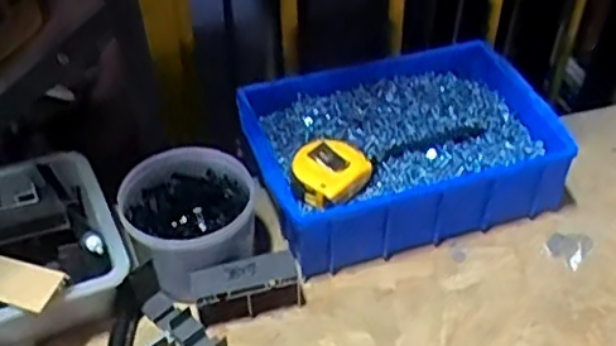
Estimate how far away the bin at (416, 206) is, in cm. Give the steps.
Edge pixels: (266, 189), (554, 110)
True span ≈ 30.6 cm
Span in pixels = √((554 - 266)² + (189 - 110)²) = 299 px
Focal length ≈ 720 px
Depth = focal length · true span / span in pixels = 720 · 30.6 / 299 = 73.7 cm
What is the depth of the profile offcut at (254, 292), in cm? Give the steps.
Edge pixels: (191, 301), (301, 275)
True span ≈ 10.0 cm
Span in pixels = √((301 - 191)² + (301 - 275)²) = 113 px
Depth = focal length · true span / span in pixels = 720 · 10.0 / 113 = 63.7 cm
